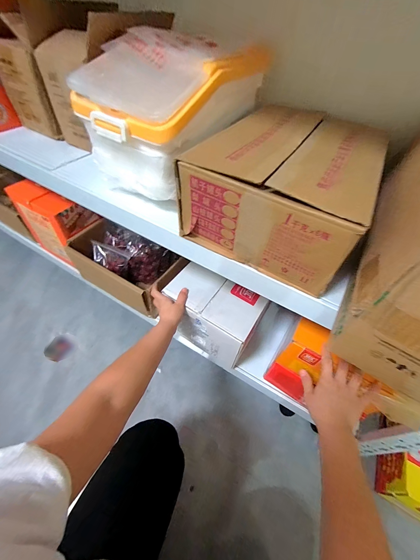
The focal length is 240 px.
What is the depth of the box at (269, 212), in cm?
43.7
